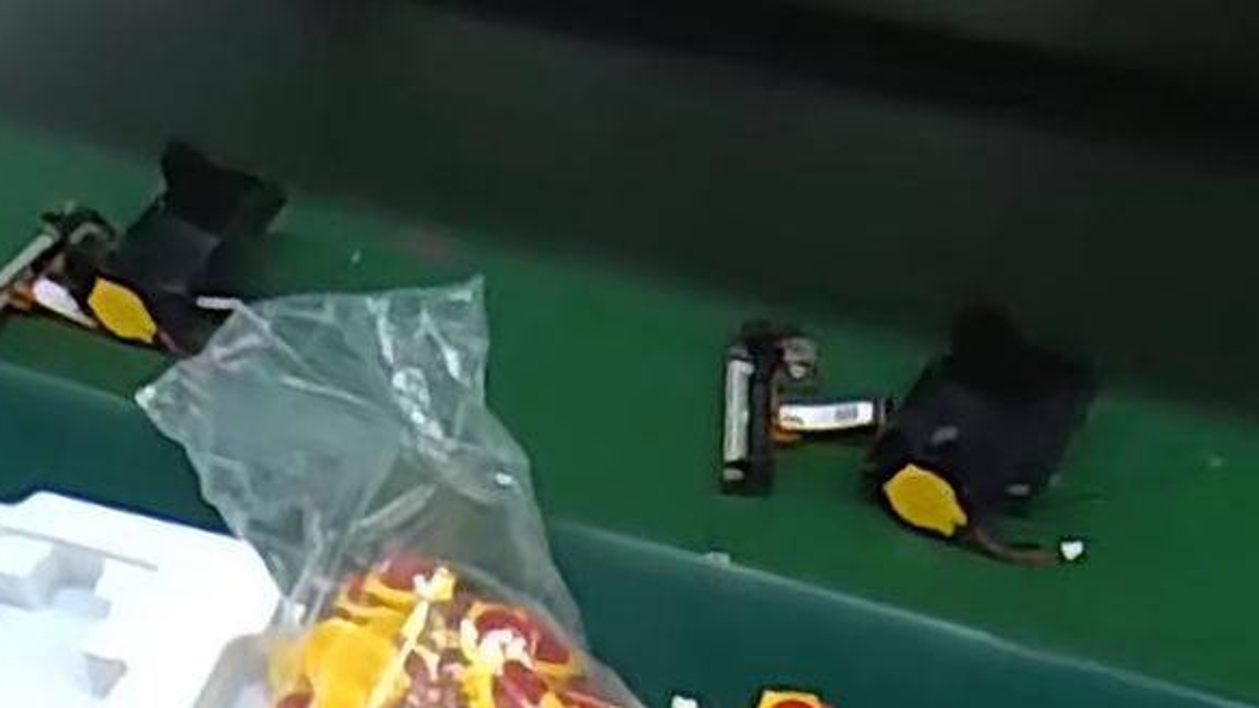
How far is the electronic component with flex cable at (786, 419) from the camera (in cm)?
51.7
